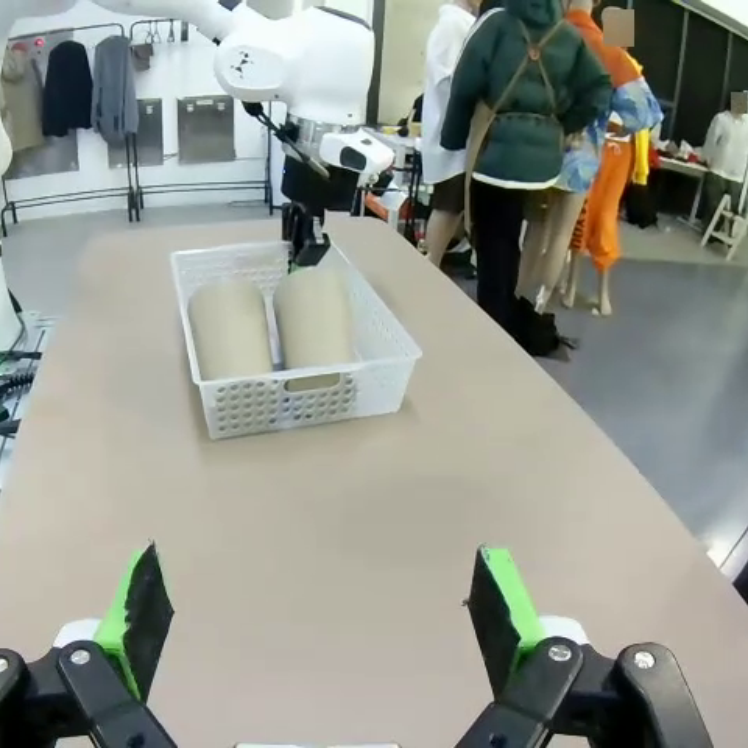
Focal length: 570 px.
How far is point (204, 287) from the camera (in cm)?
57.5
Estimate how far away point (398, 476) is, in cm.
48.6
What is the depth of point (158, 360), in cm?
62.9
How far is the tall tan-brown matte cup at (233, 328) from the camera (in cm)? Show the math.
True size ~ 7.4 cm
Endpoints: (192, 334), (266, 324)
Size in the image = sqrt((266 - 192)**2 + (334 - 324)**2) = 75 px
Depth = focal length * true size / size in the image = 570 * 7.4 / 75 = 56.2 cm
